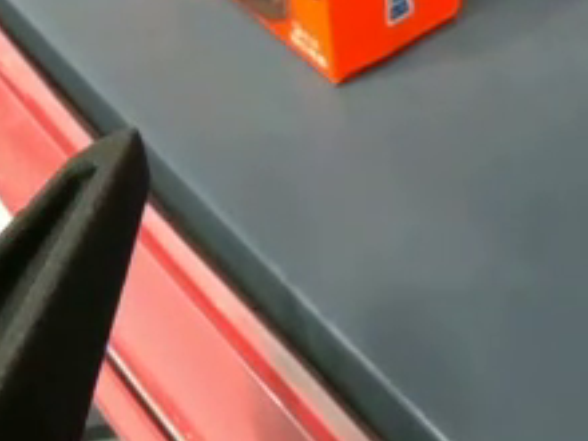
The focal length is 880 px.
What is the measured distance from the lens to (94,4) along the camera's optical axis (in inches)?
8.23

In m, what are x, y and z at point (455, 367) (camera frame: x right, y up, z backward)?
(0.027, -0.024, -0.142)

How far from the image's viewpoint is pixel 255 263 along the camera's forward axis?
161mm

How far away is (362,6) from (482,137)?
3.5 centimetres

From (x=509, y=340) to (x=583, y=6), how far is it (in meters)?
0.089

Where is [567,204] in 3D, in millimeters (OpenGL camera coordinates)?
(51, 3, -158)

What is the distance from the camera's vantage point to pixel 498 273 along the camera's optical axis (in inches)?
5.95

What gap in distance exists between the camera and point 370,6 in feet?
0.562

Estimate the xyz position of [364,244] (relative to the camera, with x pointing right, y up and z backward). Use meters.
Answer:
(0.013, -0.004, -0.159)

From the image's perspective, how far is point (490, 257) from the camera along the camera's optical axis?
153 mm

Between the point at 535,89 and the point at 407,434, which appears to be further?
the point at 535,89

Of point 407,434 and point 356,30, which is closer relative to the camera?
point 407,434

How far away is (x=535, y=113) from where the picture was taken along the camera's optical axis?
6.78 inches

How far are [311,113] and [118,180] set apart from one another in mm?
72

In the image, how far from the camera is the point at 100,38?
0.202 metres

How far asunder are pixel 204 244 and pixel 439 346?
52 millimetres

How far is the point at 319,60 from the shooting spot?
18.0 cm

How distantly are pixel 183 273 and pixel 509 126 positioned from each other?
0.226 feet

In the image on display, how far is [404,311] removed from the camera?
0.149 m

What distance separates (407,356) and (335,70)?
0.064 meters
